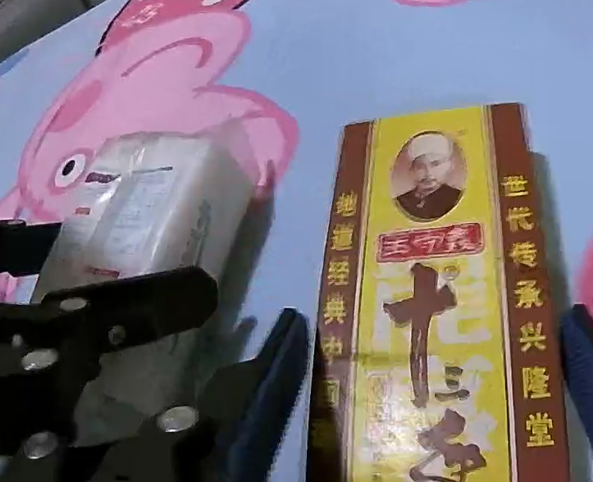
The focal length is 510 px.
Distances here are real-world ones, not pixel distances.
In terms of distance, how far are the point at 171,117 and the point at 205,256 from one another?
0.397 feet

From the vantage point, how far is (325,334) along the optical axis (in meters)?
0.116

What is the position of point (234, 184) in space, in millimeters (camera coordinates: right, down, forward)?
(-21, -18, 163)

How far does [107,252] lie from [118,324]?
0.140 ft

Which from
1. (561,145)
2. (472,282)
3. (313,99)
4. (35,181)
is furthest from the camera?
(35,181)

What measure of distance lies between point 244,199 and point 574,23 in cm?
15.8

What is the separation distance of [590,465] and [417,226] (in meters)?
0.074

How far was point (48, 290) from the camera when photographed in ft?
0.496

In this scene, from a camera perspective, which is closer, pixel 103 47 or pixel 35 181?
pixel 35 181

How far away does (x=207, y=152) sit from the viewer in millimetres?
156

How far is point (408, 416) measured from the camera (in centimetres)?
9.7

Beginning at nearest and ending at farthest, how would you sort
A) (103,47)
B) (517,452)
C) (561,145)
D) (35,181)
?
(517,452) < (561,145) < (35,181) < (103,47)

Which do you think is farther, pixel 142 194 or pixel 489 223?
pixel 142 194

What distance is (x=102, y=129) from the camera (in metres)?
0.275

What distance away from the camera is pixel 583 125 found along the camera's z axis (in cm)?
14.8

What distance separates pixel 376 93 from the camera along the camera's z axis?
0.647ft

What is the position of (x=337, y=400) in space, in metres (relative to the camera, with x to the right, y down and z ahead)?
(0.008, 0.035, 0.106)

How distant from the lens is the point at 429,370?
3.93 inches

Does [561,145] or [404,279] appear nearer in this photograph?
[404,279]

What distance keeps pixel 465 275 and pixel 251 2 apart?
261 mm

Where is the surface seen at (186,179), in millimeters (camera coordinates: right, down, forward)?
(-34, -18, 151)

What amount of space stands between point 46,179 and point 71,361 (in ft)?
0.718

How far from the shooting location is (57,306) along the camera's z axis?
0.100 meters
